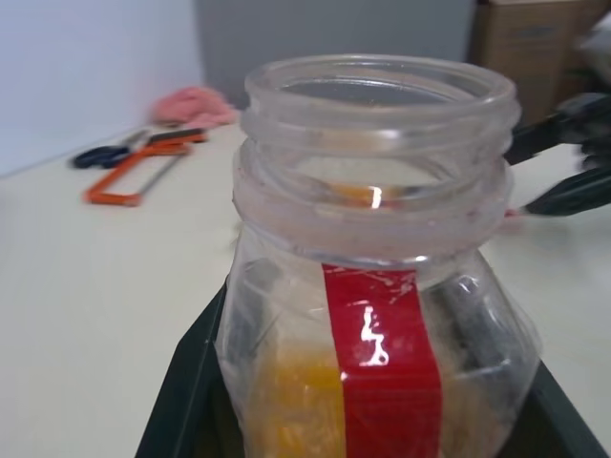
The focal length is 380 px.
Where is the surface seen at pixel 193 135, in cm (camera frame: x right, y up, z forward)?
(-17.4, 15.0, 58.5)

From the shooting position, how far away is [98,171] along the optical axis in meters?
0.507

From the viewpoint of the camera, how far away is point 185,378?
0.067 metres

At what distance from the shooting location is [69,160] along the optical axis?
54.4cm

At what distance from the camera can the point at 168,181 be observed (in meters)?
0.472

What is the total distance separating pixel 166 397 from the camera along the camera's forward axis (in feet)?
0.208

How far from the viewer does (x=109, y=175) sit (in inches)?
18.45

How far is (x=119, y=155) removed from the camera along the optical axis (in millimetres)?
536

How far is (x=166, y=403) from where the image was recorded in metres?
0.061

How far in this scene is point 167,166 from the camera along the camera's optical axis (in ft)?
1.673

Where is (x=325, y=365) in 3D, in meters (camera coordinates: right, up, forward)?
(0.004, -0.027, 0.074)
